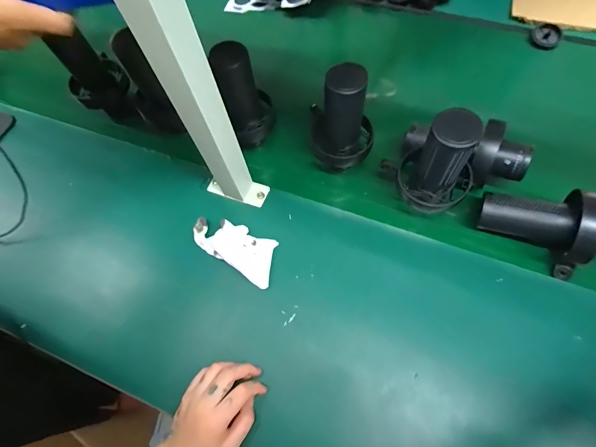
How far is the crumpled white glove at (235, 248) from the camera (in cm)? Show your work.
Edge pixels: (192, 228), (270, 266)
Physical size ≈ 13.1 cm
Size in pixels = √((270 − 192)² + (266 − 228)²) = 87 px
Focal length ≈ 320 px
Depth = focal length × physical size / size in pixels = 320 × 13.1 / 87 = 48.2 cm
